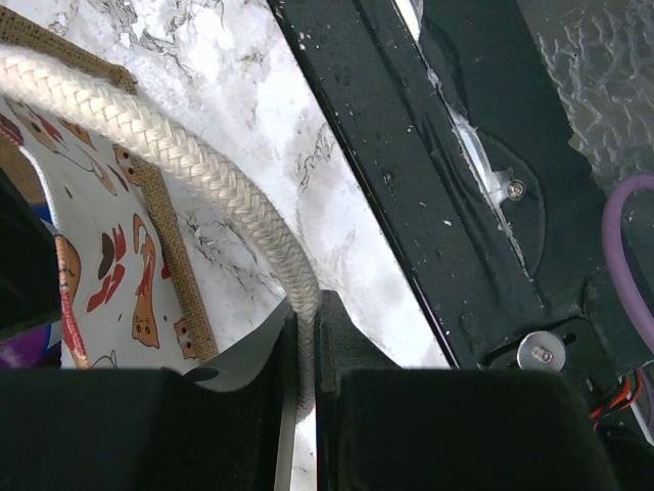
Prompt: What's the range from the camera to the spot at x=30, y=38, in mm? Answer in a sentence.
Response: From where the picture was taken, the spot at x=30, y=38 is about 159 mm away.

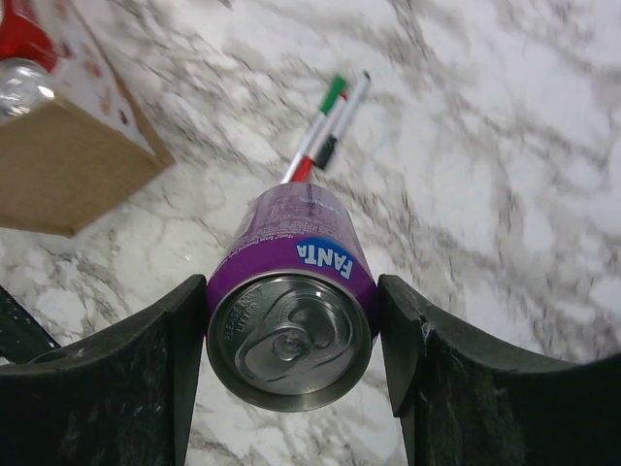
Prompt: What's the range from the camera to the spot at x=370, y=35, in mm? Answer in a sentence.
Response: From where the picture was taken, the spot at x=370, y=35 is about 381 mm away.

